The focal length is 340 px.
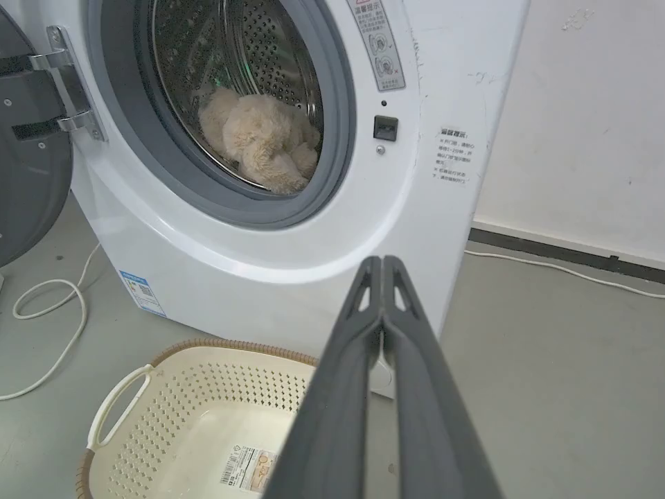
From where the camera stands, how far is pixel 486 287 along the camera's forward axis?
2.611ft

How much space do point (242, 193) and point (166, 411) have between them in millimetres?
350

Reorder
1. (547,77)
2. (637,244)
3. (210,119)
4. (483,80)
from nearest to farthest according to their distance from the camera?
(483,80) < (210,119) < (547,77) < (637,244)

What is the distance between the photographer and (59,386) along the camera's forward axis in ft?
2.178

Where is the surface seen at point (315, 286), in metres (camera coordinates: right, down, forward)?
(-0.022, 0.050, 0.466)

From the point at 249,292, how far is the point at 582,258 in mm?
821

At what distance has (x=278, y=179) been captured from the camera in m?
0.480

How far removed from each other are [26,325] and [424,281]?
0.873 metres

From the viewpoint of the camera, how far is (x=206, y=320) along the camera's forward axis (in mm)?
663

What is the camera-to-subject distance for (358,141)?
33.6 centimetres

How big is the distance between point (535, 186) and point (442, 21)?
2.229 ft

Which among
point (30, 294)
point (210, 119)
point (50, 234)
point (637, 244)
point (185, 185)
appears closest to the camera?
point (185, 185)

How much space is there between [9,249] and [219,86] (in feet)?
1.250

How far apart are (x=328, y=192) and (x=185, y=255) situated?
0.288m

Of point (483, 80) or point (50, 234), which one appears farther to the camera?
point (50, 234)

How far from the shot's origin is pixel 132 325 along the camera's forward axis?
764mm

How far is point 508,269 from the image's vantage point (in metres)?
0.839

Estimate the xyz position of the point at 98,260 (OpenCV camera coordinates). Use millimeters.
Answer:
(-594, 29, 927)

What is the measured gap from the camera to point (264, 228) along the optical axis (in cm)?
47.3

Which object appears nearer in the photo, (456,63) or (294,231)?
(456,63)

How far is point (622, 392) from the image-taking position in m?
0.570

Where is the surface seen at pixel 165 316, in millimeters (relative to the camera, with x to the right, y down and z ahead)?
(-337, 136, 732)

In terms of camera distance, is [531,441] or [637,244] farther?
[637,244]
